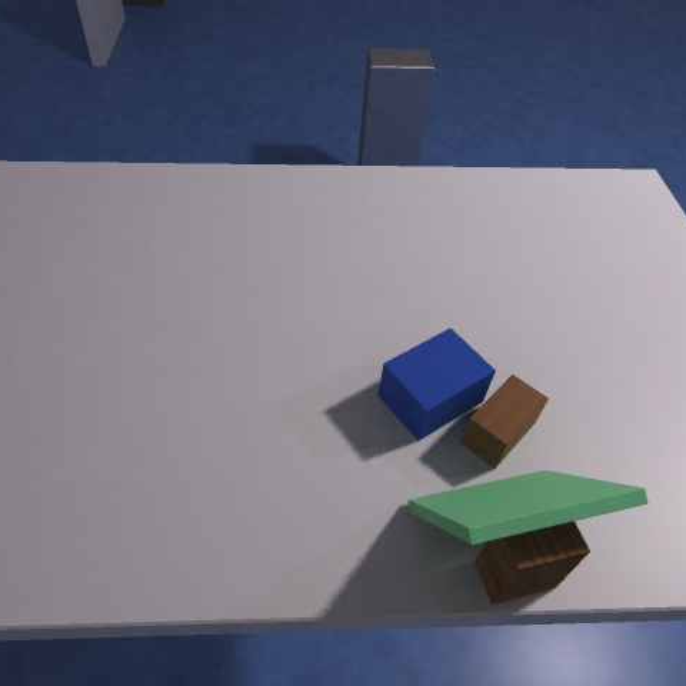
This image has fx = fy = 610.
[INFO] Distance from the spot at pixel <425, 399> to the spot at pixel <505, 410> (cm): 6.9 cm
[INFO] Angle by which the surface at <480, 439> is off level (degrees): 90 degrees
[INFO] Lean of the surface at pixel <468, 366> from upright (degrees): 90 degrees
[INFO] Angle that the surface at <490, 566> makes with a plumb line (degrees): 0 degrees
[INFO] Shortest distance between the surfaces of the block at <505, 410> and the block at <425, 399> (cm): 1.1 cm
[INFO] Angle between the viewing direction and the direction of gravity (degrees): 41 degrees
